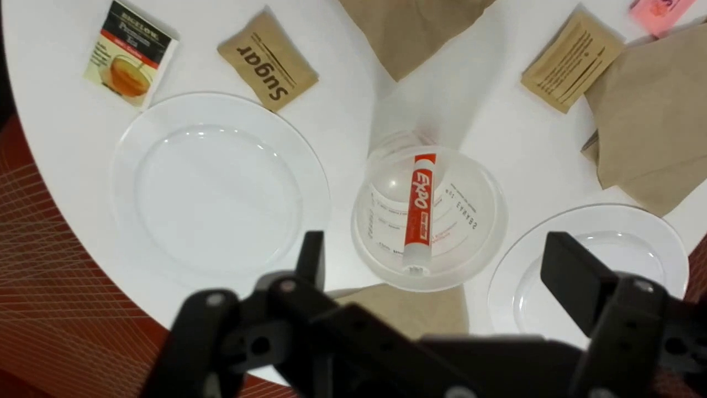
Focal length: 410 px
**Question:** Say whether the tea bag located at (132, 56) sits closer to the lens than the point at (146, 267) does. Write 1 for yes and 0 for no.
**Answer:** 1

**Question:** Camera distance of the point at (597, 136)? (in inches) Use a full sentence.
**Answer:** The point at (597, 136) is at a depth of 13.0 inches.

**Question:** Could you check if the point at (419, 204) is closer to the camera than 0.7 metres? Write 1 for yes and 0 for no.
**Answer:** 1

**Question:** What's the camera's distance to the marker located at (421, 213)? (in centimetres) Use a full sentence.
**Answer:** Looking through the camera, the marker located at (421, 213) is about 27.2 centimetres away.

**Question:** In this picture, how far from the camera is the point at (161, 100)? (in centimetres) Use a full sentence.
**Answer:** From where the picture was taken, the point at (161, 100) is about 31.6 centimetres away.

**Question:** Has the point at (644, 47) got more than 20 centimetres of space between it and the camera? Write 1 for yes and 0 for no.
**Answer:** 1

